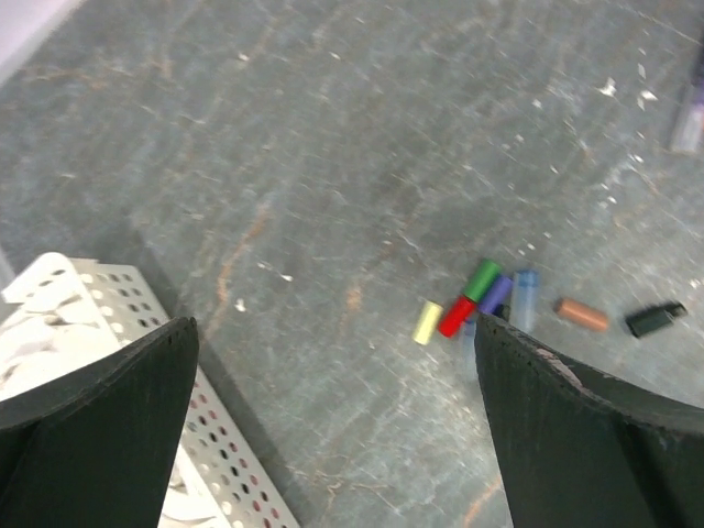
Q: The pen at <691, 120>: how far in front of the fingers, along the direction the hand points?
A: 18.5 cm
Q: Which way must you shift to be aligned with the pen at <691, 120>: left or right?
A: right
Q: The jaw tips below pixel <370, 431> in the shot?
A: no
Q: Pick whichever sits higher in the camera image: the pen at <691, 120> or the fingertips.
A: the pen at <691, 120>
